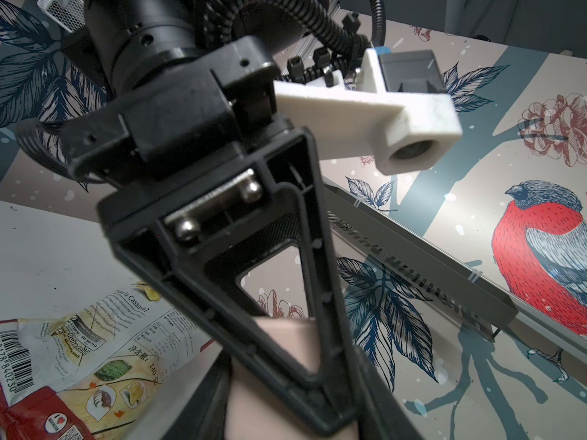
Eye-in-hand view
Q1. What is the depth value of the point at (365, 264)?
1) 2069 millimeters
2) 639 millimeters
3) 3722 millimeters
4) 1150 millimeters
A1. 2)

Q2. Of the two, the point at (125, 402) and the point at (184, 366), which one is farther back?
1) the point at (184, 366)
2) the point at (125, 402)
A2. 1)

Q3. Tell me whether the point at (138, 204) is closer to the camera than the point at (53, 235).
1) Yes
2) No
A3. 1)

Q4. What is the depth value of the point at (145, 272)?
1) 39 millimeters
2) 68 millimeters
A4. 2)

